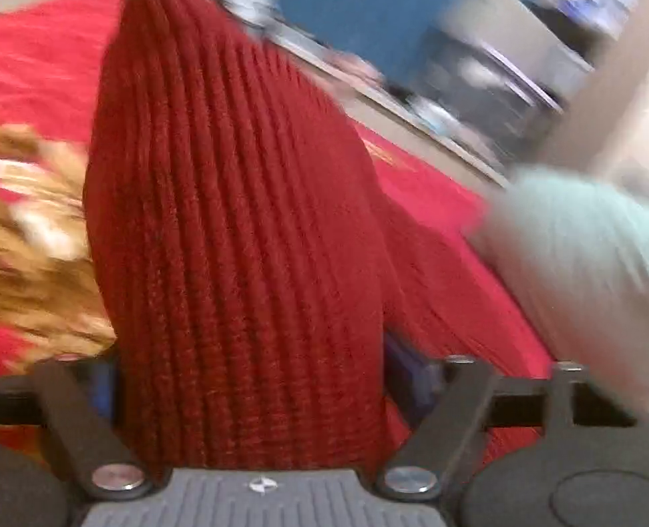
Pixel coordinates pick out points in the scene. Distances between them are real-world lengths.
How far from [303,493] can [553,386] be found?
5.5 cm

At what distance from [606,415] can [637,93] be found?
99.70 inches

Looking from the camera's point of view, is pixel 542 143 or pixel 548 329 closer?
pixel 548 329

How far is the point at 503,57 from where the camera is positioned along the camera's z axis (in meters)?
1.956

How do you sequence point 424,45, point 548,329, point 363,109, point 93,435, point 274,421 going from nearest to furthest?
point 93,435, point 274,421, point 548,329, point 363,109, point 424,45

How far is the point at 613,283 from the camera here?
2.648ft

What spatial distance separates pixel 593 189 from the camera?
0.979 metres

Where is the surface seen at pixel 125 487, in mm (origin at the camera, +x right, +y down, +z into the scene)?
(-25, 30, 58)

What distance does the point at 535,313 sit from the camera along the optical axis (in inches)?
37.81

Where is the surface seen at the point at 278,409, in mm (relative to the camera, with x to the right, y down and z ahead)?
(-10, 33, 110)

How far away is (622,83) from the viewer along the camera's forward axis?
78.10 inches

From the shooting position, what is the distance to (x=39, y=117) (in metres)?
0.488

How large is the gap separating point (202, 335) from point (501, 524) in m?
0.078

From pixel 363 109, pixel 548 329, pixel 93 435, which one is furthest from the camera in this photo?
pixel 363 109

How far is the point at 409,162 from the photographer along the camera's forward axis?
1.491 m

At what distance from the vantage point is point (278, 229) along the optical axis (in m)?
0.124

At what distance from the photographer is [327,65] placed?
1.903 m

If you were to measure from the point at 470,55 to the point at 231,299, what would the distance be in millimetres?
2269

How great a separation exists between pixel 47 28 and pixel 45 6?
0.154 metres

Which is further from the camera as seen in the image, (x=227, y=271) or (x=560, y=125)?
(x=560, y=125)

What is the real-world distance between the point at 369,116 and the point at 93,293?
177.4 cm

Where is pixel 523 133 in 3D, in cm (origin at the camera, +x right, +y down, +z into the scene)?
(97.7, -60.0, 221.8)

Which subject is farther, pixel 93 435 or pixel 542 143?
pixel 542 143
